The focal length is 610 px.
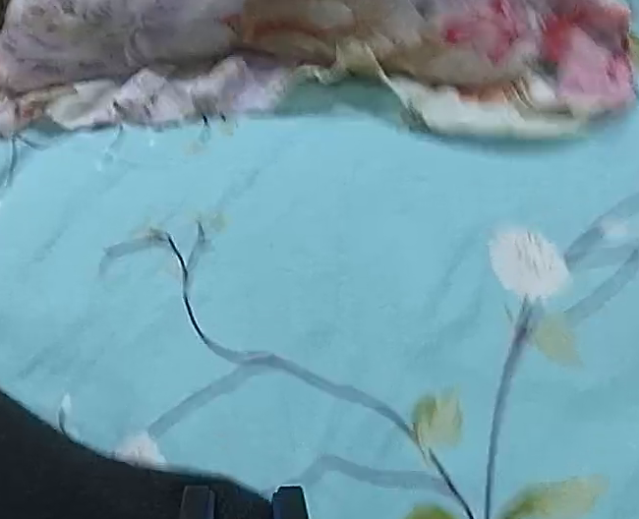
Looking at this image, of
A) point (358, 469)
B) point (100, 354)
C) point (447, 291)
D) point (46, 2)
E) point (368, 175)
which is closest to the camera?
point (358, 469)

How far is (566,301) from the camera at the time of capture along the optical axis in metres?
0.208

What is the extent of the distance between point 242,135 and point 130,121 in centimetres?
8.3

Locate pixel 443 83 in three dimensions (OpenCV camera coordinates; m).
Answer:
(0.063, -0.088, 0.288)

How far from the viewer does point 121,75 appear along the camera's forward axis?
14.50 inches

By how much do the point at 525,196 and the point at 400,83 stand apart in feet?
0.289

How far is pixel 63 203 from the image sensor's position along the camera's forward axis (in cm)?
31.2

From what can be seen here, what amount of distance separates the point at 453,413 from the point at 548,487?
40 mm

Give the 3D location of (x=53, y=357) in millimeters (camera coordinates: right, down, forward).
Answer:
(-117, 41, 246)

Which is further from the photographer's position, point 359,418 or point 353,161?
point 353,161

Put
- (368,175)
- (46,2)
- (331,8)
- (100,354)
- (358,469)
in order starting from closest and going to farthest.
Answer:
(358,469) → (100,354) → (368,175) → (331,8) → (46,2)

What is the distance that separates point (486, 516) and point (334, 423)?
60 millimetres

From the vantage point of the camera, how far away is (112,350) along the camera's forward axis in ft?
0.790

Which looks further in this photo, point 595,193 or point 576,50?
point 576,50

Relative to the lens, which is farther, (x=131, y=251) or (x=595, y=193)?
(x=131, y=251)

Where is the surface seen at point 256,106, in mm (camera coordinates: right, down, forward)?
(-32, -81, 312)

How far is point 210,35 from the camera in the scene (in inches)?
12.86

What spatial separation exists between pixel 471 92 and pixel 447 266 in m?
0.105

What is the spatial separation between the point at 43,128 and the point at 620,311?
0.346 metres

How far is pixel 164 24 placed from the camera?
32.9 centimetres

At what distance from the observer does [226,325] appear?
0.772 ft

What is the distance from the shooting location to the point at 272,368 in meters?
0.218

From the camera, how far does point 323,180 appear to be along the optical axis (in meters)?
0.270
